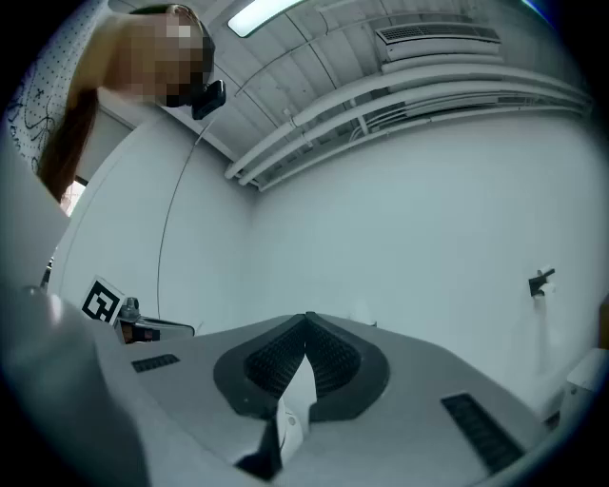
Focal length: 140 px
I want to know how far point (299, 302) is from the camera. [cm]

95.4 centimetres

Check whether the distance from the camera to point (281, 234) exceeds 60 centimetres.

Yes

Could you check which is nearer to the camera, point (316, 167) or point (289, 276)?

Point (289, 276)

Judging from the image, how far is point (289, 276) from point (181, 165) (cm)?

142.3 centimetres

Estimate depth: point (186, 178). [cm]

103.7 centimetres

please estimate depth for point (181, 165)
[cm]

98.8 centimetres

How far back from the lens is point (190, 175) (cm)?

107.3 centimetres

